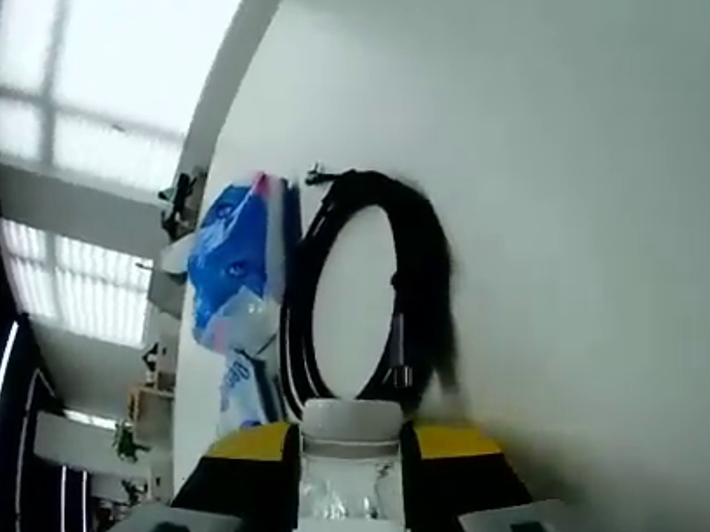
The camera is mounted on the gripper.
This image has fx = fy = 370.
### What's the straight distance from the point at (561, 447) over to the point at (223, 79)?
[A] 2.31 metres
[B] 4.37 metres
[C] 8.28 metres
A

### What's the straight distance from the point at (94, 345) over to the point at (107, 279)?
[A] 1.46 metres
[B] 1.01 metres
A

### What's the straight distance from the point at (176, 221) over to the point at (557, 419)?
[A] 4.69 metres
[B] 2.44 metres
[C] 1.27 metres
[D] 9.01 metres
B

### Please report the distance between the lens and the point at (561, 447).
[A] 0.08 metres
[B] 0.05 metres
A

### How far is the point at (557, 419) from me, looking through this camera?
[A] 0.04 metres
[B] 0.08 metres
B

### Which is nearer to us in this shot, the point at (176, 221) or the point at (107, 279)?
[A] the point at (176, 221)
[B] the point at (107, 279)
A

